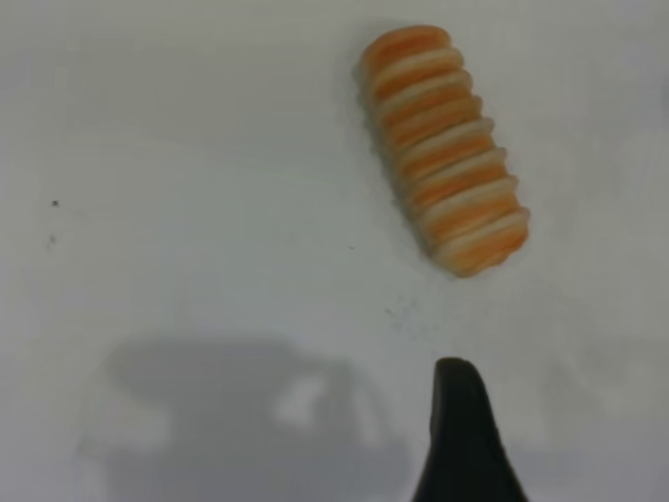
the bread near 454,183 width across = 0.054 m.
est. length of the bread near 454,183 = 0.123 m.
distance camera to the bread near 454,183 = 0.307 m.
